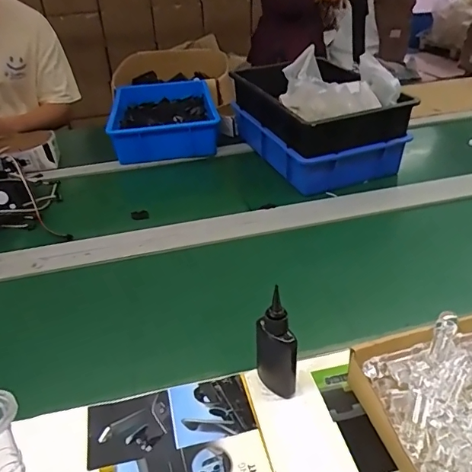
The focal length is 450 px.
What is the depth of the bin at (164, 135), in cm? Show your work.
Edge pixels: (106, 122), (219, 122)
Actual span ≈ 31.7 cm
Span in pixels = 219 − 106 = 113 px
Distance = focal length × actual span / span in pixels = 450 × 31.7 / 113 = 126.2 cm
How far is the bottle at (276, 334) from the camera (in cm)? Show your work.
Edge pixels: (275, 285), (278, 395)
Actual span ≈ 12.4 cm
Span in pixels = √((278 − 275)² + (395 − 285)²) = 110 px
Distance = focal length × actual span / span in pixels = 450 × 12.4 / 110 = 50.7 cm
